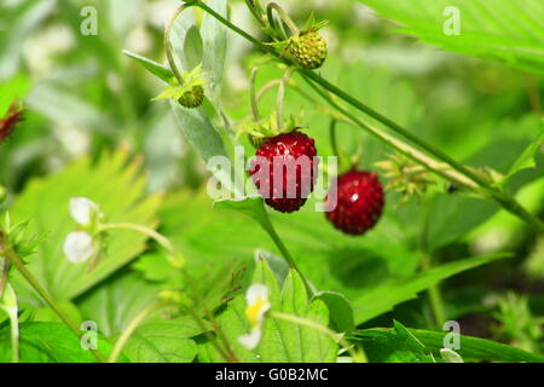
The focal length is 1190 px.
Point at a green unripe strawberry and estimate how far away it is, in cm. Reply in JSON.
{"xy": [308, 48], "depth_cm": 22.3}
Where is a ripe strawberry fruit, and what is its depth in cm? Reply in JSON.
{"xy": [285, 171], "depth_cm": 23.4}
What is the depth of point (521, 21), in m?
0.260
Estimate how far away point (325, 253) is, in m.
0.310
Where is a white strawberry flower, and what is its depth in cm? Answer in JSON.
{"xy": [255, 313], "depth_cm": 18.9}
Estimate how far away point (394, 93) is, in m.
0.345
